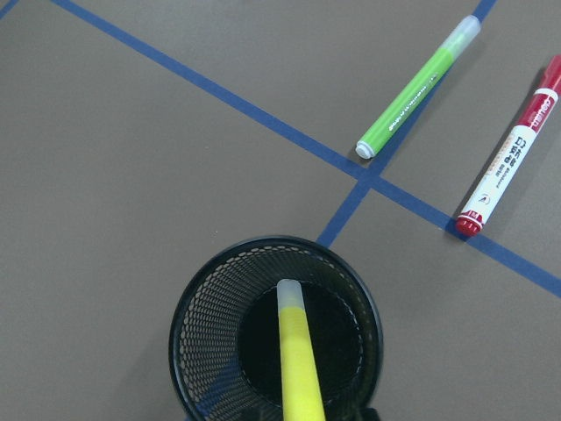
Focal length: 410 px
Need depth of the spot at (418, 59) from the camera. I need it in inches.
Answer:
12.1 in
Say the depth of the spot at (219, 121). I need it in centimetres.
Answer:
31.9 cm
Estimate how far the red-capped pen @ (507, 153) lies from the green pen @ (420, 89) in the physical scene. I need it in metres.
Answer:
0.073 m
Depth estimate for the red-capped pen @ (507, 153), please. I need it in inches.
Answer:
10.2 in
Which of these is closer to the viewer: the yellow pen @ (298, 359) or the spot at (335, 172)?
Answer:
the yellow pen @ (298, 359)
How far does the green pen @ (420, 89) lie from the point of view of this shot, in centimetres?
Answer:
28.6 cm
